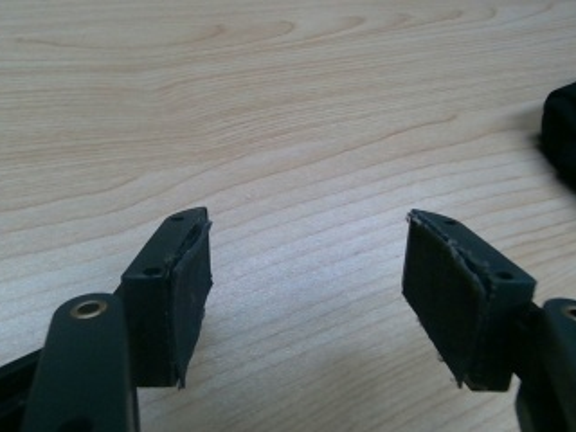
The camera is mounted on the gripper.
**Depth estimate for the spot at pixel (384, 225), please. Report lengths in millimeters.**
147 mm

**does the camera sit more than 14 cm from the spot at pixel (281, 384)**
no

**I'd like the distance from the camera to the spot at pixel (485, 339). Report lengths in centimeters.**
6.9 cm

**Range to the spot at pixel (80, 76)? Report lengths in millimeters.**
162 mm

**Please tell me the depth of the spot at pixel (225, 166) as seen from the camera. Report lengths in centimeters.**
14.9 cm

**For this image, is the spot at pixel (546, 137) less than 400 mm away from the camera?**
yes

